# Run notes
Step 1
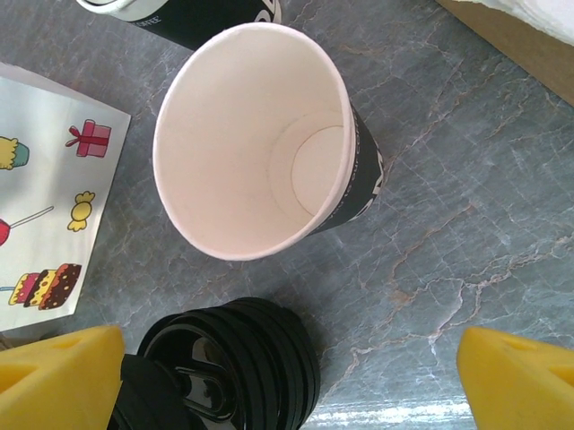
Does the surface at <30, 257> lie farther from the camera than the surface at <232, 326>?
yes
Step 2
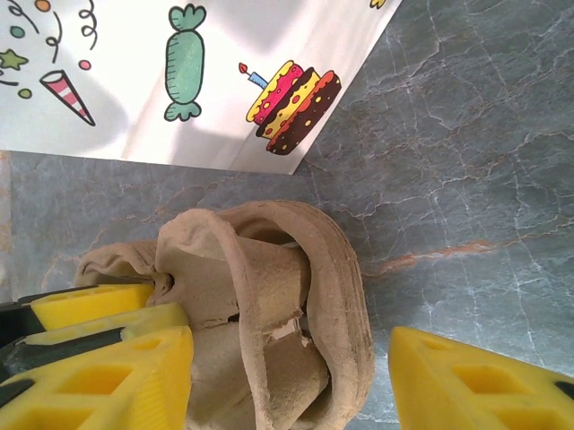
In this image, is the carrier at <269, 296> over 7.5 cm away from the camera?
yes
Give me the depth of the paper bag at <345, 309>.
~13.1 cm
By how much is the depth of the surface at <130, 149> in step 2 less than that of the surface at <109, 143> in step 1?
19.1 cm
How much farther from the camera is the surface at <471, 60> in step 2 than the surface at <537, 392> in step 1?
9.1 cm
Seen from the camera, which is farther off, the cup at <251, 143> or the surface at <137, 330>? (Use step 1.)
the surface at <137, 330>
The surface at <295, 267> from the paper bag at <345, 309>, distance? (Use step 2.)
~2.5 cm
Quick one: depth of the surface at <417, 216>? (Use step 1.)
~20.5 cm
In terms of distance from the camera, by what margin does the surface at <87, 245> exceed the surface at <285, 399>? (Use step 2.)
~23.8 cm
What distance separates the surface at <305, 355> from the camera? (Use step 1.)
~20.1 cm
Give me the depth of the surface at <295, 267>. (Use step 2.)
~13.6 cm
